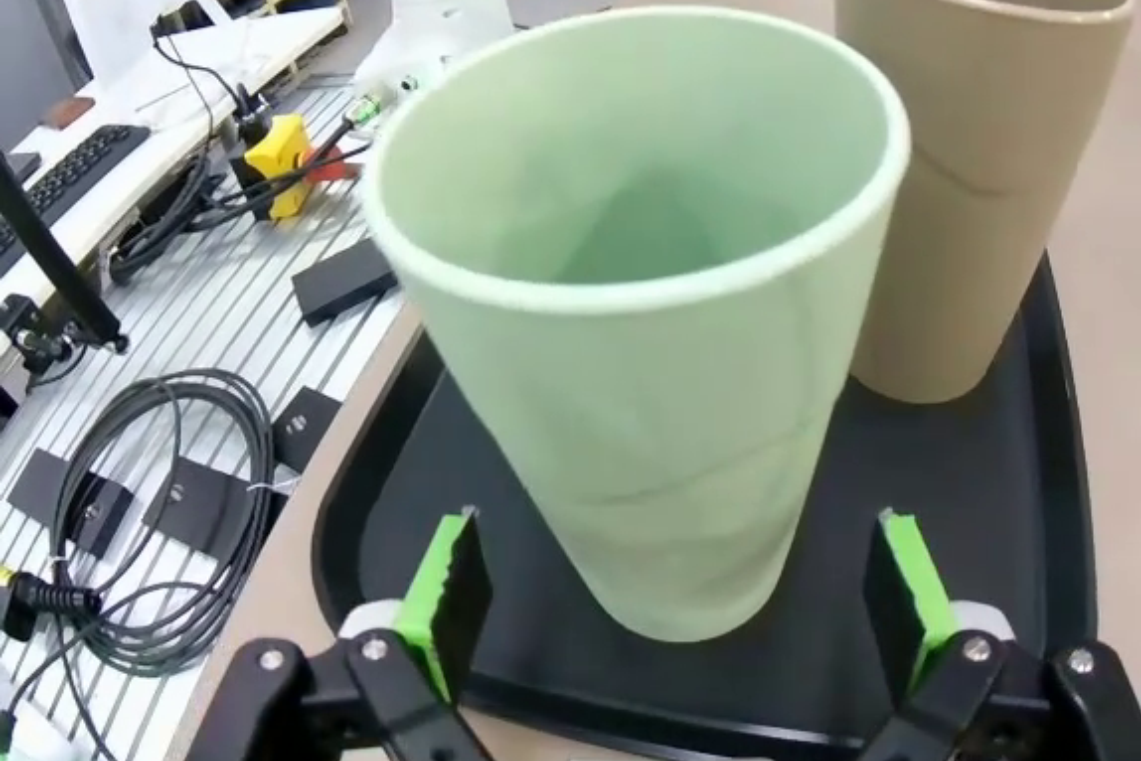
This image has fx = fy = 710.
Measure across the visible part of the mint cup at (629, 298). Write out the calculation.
True size ≈ 8.0 cm
Edges: (366, 211), (845, 371)
Apparent size = sqrt((845 - 366)^2 + (371 - 211)^2) = 505 px
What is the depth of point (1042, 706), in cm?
7.9
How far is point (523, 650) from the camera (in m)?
0.207
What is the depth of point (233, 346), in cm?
53.6
